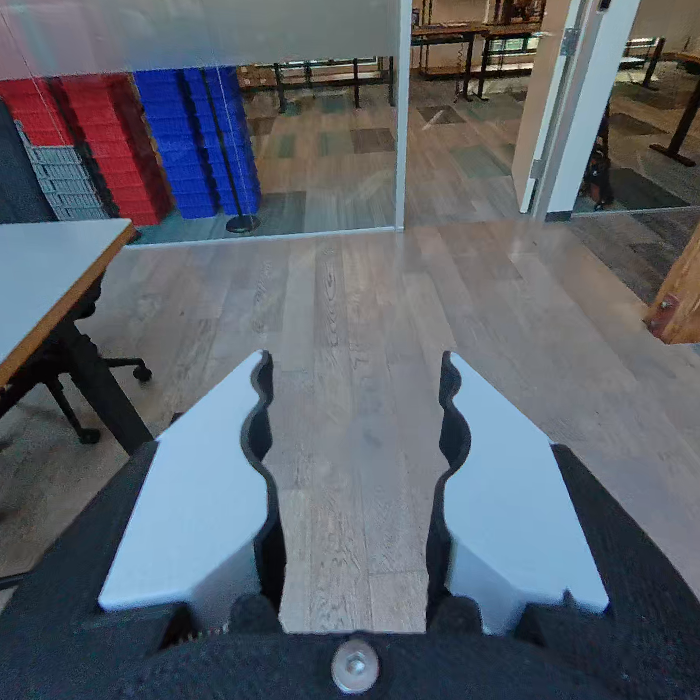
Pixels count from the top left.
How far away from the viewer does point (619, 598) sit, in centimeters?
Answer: 5.7 centimeters
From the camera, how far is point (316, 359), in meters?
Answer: 1.866 meters
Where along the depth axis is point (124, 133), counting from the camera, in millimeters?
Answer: 2833 millimeters
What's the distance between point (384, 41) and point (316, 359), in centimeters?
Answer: 170.4 centimeters
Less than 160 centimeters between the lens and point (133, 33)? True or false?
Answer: false
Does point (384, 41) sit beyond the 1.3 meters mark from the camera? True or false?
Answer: true
